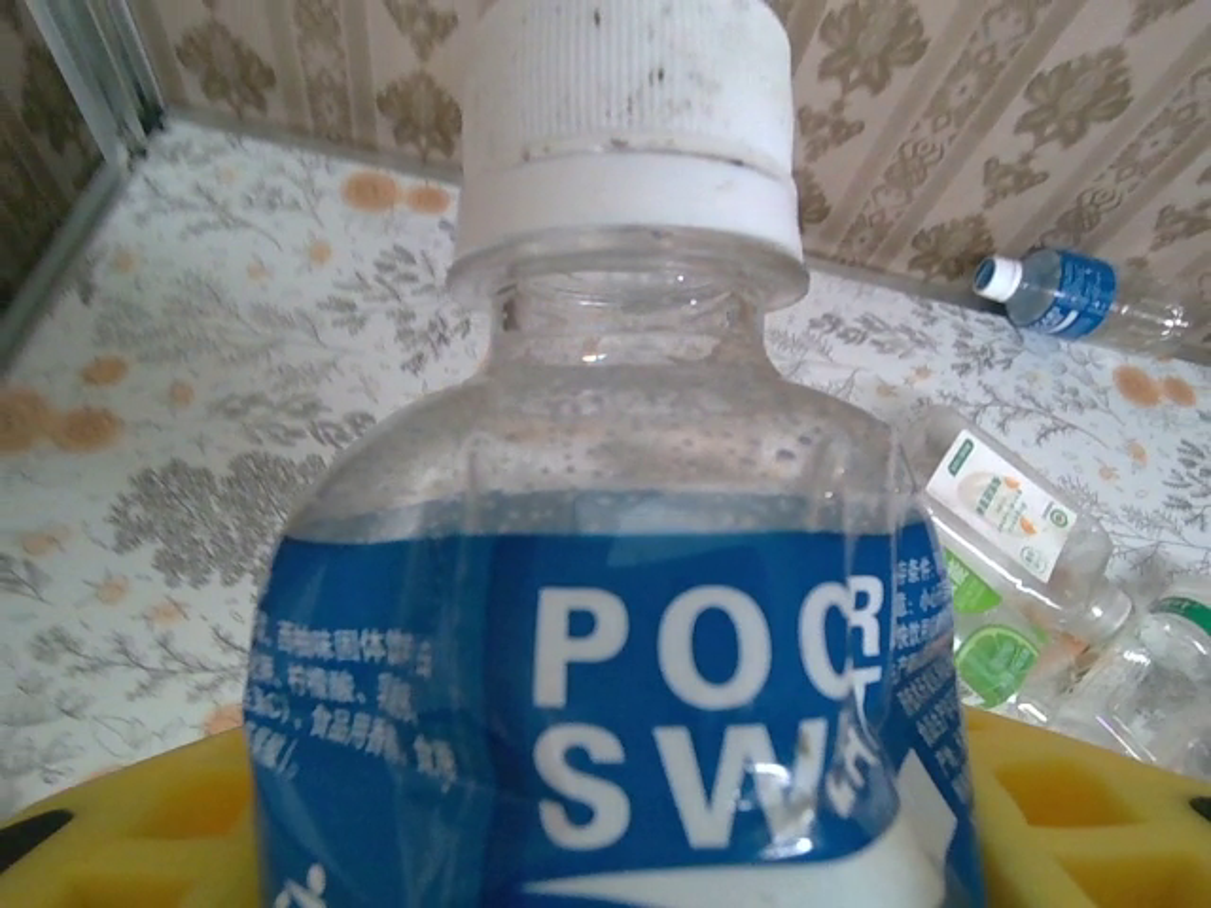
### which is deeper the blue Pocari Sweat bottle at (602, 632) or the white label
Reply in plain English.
The white label.

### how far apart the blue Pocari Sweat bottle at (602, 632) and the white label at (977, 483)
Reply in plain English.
About 17.8 inches apart.

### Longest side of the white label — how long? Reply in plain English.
Probably 3.4 inches.

